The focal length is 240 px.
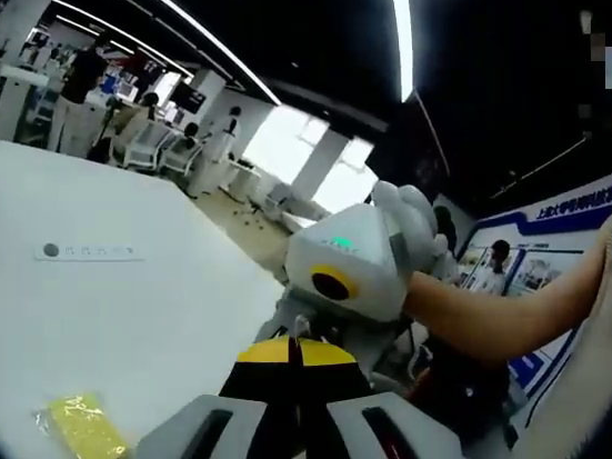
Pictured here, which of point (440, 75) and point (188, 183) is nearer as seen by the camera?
point (440, 75)

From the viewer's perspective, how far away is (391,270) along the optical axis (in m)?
0.11

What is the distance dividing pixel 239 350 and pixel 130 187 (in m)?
0.74

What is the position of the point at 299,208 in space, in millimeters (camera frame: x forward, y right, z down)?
(4911, -139, -441)

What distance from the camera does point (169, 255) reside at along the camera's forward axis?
1.830 ft

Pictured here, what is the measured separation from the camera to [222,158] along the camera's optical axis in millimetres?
3543

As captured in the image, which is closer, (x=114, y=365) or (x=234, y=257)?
(x=114, y=365)

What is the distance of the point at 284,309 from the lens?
0.16 meters

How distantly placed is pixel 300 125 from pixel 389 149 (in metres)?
5.00

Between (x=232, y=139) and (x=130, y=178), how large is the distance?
2.96 meters

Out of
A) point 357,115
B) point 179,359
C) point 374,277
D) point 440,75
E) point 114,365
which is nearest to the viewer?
point 374,277

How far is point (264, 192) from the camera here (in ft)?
16.24

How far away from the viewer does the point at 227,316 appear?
19.81 inches

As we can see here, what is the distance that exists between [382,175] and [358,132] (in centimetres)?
454.4

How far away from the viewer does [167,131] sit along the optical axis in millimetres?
2224

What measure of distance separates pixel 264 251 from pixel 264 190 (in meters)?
2.06

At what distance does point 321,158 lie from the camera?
16.725ft

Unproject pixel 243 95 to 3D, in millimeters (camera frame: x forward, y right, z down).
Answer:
(5528, -1664, -3681)

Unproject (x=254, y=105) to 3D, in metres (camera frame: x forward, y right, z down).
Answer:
(5.478, -1.314, -3.275)

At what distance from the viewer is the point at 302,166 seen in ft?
16.93

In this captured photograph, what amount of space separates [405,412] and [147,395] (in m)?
0.35

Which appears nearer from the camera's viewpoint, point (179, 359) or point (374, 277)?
point (374, 277)

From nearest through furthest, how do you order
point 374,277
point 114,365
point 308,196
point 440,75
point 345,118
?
1. point 374,277
2. point 114,365
3. point 440,75
4. point 345,118
5. point 308,196
